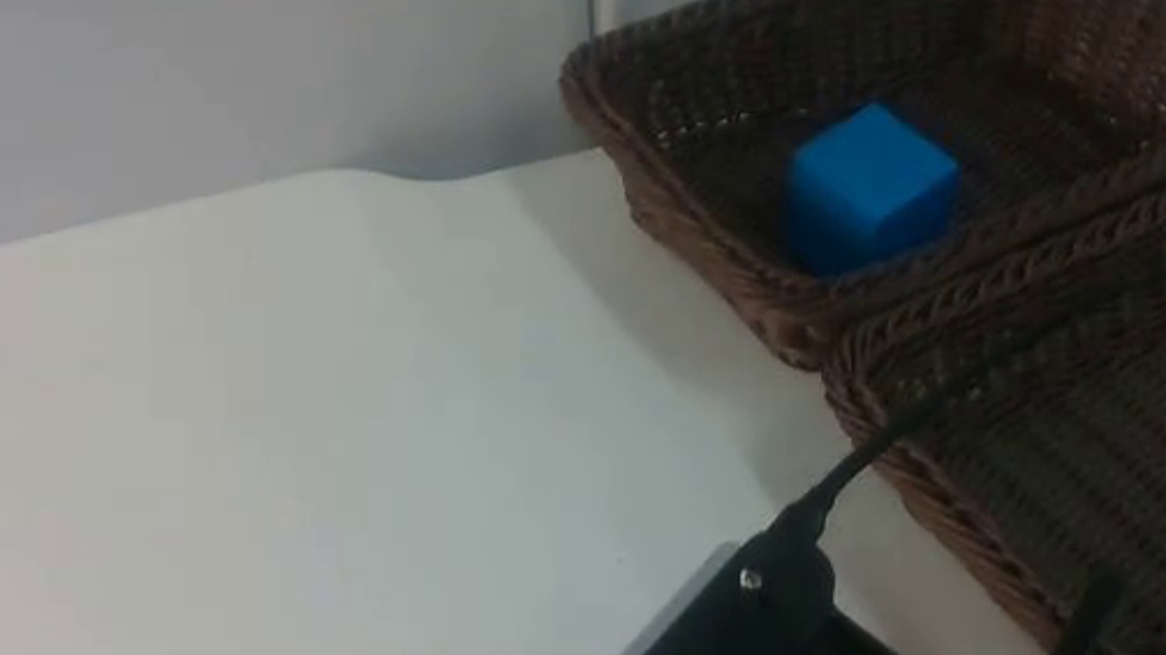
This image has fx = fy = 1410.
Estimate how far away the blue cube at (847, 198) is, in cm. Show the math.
Real size: about 7.2 cm
Edge pixels: (786, 229), (941, 151)
Size in pixels = sqrt((941 - 786)^2 + (229 - 151)^2) = 174 px
Distance from the camera = focal length * real size / size in pixels = 1410 * 7.2 / 174 = 58.3 cm
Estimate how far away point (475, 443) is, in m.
0.565
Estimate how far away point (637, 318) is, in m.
0.615
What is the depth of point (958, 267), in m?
0.543
